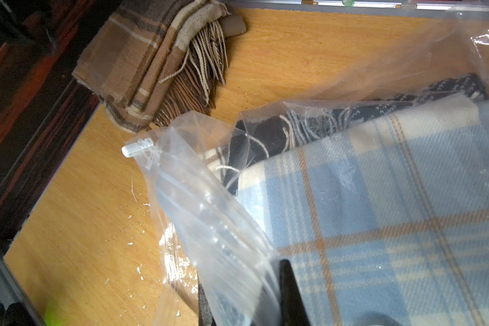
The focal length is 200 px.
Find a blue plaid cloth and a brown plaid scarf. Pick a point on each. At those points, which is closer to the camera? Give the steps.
Blue plaid cloth: pixel (403, 211), depth ≈ 15.9 cm
Brown plaid scarf: pixel (151, 63), depth ≈ 32.2 cm
Comparison: 15.9 < 32.2
Closer: blue plaid cloth
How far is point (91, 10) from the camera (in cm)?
48.8
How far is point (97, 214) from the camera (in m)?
0.391
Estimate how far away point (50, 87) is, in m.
0.472
